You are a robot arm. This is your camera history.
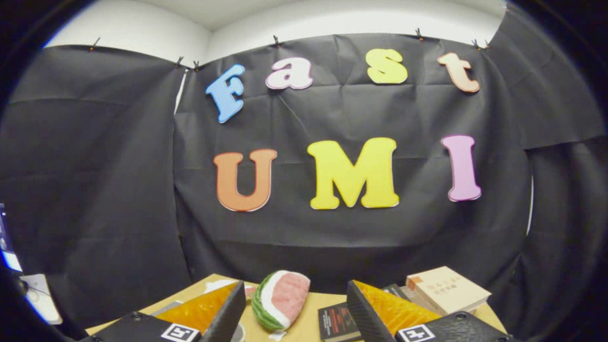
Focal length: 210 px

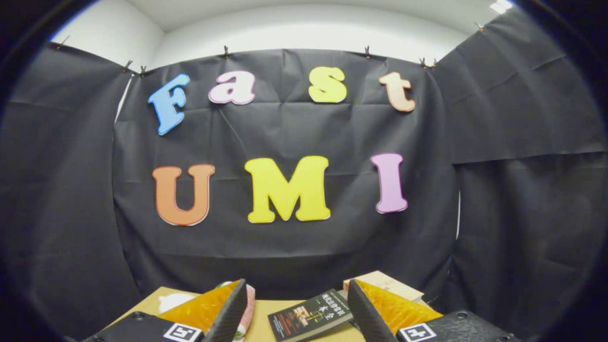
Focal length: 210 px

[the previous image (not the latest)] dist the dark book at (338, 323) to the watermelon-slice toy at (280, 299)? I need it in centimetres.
about 18.0 centimeters
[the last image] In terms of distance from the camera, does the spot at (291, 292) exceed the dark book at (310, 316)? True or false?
true
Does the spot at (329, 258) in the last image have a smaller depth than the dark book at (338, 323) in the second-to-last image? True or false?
false
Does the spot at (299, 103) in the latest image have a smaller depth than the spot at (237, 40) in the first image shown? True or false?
true
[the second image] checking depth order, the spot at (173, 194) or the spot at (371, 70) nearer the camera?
the spot at (173, 194)
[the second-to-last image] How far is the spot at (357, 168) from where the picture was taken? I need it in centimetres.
about 80.3 centimeters
